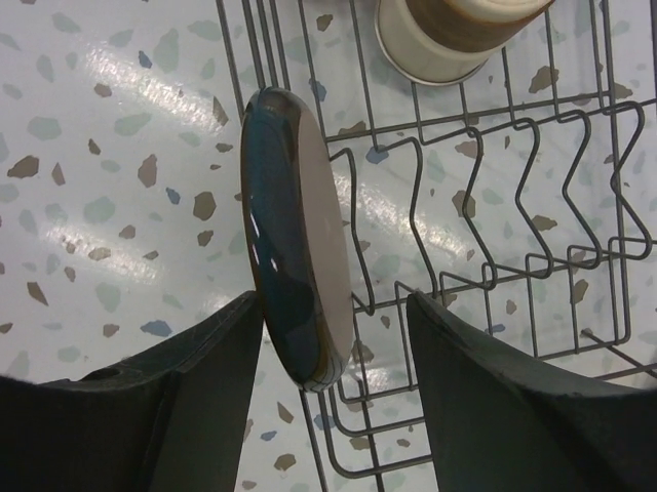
Range to the teal plate at 293,246?
(A) 5 inches
(B) 11 inches
Answer: (A)
Range to the surface at 285,444?
(A) 22 inches
(B) 11 inches
Answer: (B)
Range to the surface at 232,424?
(A) 2 inches
(B) 1 inch
(C) 4 inches
Answer: (C)
Range to the surface at 390,467?
(A) 3 inches
(B) 12 inches
(C) 1 inch
(D) 6 inches
Answer: (B)
